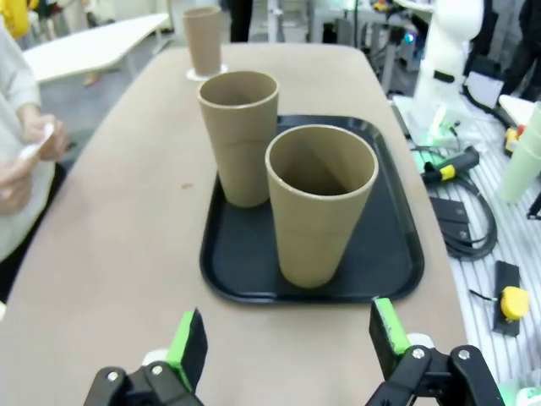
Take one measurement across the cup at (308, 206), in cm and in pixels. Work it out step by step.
Real size ≈ 7.4 cm
Edges: (273, 211), (367, 198)
Size in pixels = √((367 − 273)² + (211 − 198)²) = 95 px
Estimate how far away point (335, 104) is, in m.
0.574
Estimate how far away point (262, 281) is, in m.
0.336
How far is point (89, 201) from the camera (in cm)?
42.3
